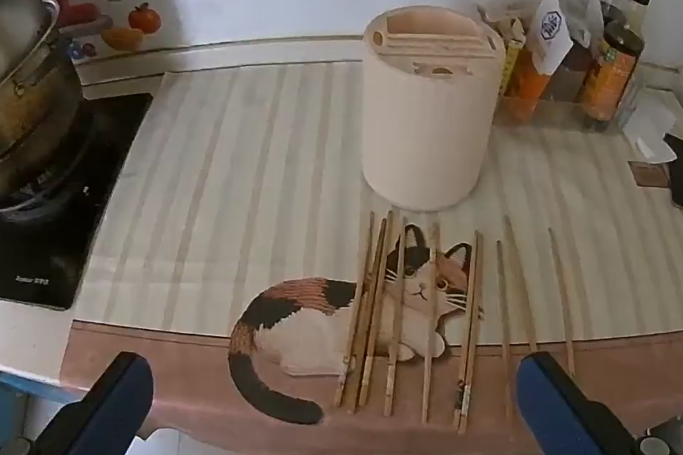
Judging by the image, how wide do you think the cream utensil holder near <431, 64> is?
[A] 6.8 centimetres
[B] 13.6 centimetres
B
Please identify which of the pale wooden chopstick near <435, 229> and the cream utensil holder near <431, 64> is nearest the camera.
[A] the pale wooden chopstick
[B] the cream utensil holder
B
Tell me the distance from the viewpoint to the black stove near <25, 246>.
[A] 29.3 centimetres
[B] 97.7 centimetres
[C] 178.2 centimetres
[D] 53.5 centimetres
D
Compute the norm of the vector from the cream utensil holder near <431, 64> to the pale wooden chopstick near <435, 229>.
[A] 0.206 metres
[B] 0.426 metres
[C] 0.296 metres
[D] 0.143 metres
A
